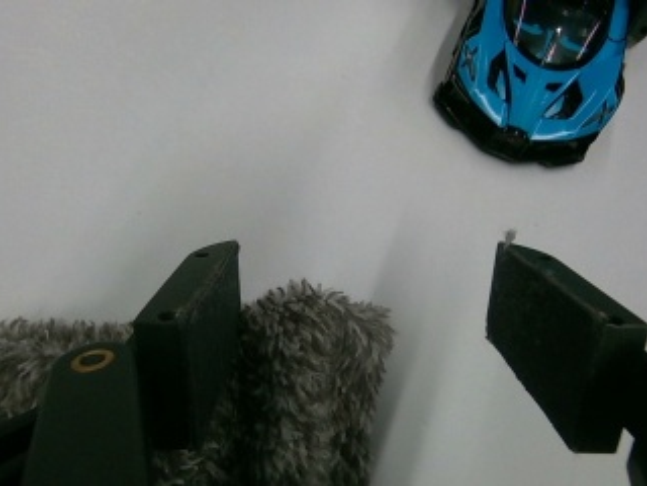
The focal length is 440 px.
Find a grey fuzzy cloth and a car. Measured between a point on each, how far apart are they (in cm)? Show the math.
Grey fuzzy cloth: at (290, 428), depth ≈ 8.7 cm
Car: at (528, 94), depth ≈ 17.0 cm
Offset across the image ≈ 12.7 cm
Depth offset = 17.0 - 8.7 = 8.3 cm
Distance = sqrt(offset across the image^2 + depth offset^2) = sqrt(12.7^2 + 8.3^2) = 15.2 cm
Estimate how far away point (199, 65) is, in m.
0.182
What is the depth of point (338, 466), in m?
0.110
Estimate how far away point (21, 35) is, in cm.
17.7
